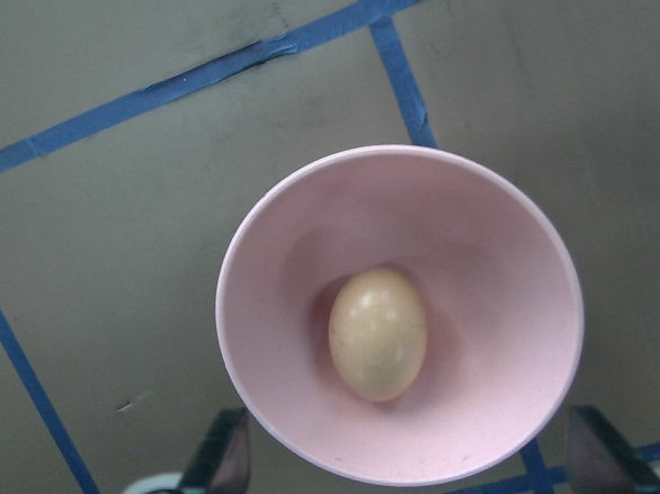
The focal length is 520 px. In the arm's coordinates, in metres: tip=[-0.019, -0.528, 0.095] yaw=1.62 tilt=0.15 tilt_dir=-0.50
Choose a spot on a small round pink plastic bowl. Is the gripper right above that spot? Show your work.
Small round pink plastic bowl: pixel (424, 213)
Where the gripper would land: (403, 341)
Gap right in the image ≈ 0.008 m
Gap up in the image ≈ 0.050 m
Image right, in the arm's axes = (cos(yaw), sin(yaw)) = (cos(1.62), sin(1.62)) = (-0.049, 0.999)
Image up, in the arm's axes = (-sin(yaw), cos(yaw)) = (-0.999, -0.049)
Move = gap right × image right + gap up × image up = 0.008 × (-0.049, 0.999) + 0.050 × (-0.999, -0.049) = (-0.050, 0.006) m
Goal = tip + move = (-0.019, -0.528) + (-0.050, 0.006) = (-0.069, -0.522) m
Distance to move = √((-0.050)² + 0.006²) = 0.050 m
Lined up (within 0.02 m)? 0.050 ≥ 0.02, so no
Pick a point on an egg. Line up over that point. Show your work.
Egg: pixel (378, 323)
Where the gripper would land: (403, 341)
Gap right in the image ≈ -0.011 m
Gap up in the image ≈ 0.008 m
Image right, in the arm's axes = (cos(yaw), sin(yaw)) = (cos(1.62), sin(1.62)) = (-0.049, 0.999)
Image up, in the arm's axes = (-sin(yaw), cos(yaw)) = (-0.999, -0.049)
Move = gap right × image right + gap up × image up = -0.011 × (-0.049, 0.999) + 0.008 × (-0.999, -0.049) = (-0.007, -0.011) m
Goal = tip + move = (-0.019, -0.528) + (-0.007, -0.011) = (-0.026, -0.539) m
Distance to move = √((-0.007)² + (-0.011)²) = 0.013 m
Lined up to begin with (within 0.02 m)? 0.013 < 0.02, so yes
